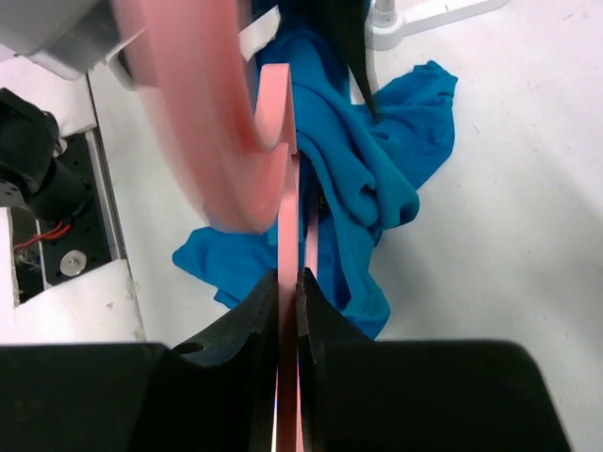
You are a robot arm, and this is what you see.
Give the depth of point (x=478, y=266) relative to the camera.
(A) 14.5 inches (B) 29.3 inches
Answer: (A)
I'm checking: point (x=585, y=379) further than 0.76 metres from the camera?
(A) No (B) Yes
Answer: (A)
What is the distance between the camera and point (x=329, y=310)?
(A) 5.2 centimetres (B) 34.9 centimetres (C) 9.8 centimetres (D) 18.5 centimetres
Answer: (C)
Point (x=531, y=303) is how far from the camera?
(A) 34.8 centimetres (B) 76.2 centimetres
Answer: (A)
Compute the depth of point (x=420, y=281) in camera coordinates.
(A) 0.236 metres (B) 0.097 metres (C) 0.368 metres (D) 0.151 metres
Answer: (C)
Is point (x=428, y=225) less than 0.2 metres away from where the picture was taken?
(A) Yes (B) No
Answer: (B)
